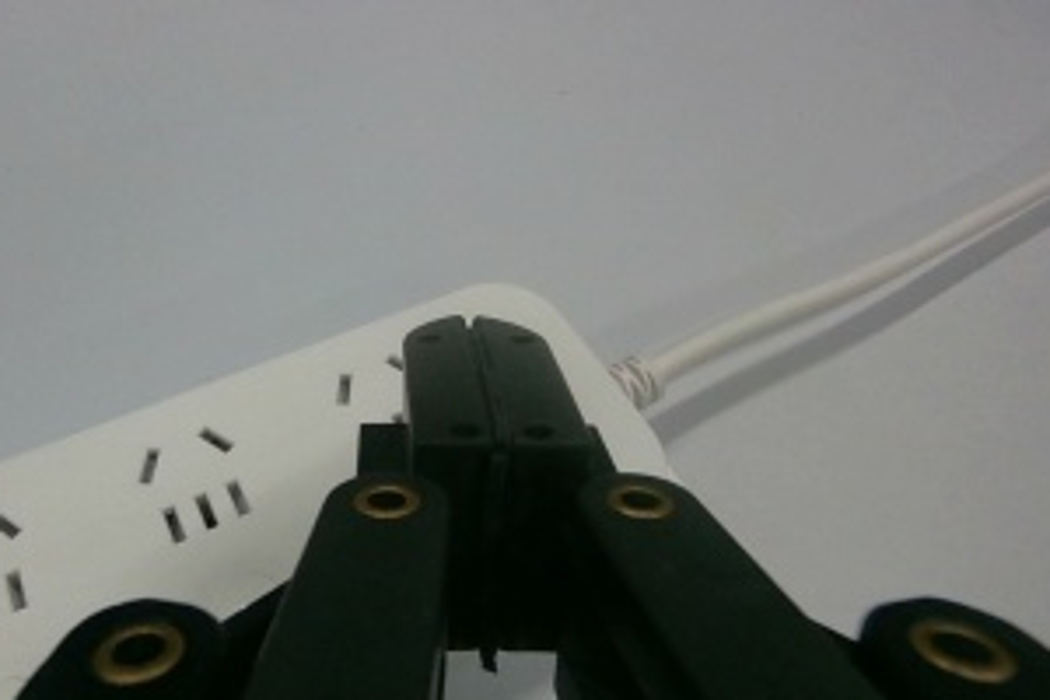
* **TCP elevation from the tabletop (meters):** 0.07
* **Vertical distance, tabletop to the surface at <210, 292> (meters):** 0.00
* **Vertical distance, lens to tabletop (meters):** 0.16
